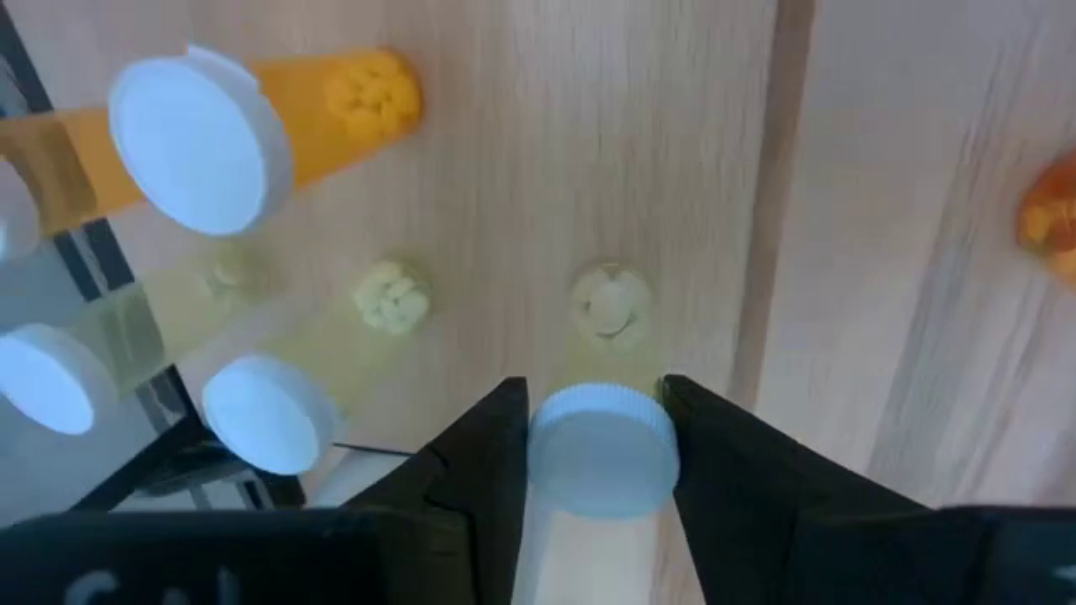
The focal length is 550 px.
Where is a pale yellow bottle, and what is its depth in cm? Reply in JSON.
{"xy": [281, 397], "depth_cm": 10.2}
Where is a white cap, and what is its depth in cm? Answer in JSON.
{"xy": [195, 126], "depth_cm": 8.0}
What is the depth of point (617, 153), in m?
0.13
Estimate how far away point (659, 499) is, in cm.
9.2
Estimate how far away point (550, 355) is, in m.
0.16
